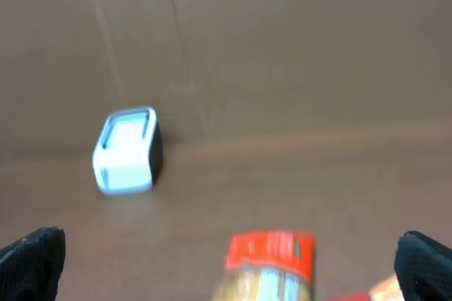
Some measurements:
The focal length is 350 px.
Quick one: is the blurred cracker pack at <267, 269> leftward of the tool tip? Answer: No
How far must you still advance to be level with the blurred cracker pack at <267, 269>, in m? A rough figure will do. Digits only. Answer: 0.14
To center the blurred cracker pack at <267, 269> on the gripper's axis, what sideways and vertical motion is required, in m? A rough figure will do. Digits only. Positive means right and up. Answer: 0.03, -0.17
